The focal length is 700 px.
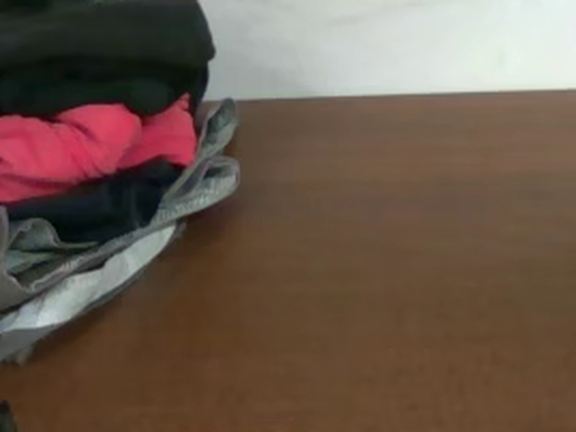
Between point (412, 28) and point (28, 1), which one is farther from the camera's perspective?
point (412, 28)

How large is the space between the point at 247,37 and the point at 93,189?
0.847ft

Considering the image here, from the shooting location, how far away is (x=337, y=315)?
14.66 inches

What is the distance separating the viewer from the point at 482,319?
1.175ft

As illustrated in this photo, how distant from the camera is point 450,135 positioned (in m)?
0.540

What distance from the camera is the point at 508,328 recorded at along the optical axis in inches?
13.84

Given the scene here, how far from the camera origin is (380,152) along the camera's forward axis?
52.5 cm

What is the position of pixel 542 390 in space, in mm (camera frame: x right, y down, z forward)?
(119, 81, 315)

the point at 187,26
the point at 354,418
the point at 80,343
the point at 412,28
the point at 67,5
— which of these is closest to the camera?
the point at 354,418

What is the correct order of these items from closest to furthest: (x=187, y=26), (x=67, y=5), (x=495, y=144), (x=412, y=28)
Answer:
(x=187, y=26)
(x=67, y=5)
(x=495, y=144)
(x=412, y=28)

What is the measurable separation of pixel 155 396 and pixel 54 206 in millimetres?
116

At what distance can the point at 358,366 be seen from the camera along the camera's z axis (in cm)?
33.9

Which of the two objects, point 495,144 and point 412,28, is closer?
point 495,144

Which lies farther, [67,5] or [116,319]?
[67,5]

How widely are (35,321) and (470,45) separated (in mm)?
414

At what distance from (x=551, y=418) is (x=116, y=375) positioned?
20.6 centimetres

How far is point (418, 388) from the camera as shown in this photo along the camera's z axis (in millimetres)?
325

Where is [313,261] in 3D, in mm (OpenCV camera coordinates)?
(16, 27, 415)

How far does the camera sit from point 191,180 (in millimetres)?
440

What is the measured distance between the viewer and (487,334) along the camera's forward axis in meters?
0.349

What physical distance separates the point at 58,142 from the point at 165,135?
2.72 inches

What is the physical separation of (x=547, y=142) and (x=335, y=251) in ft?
0.691

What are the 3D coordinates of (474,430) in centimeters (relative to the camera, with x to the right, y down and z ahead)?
(8.2, 9.4, 30.0)
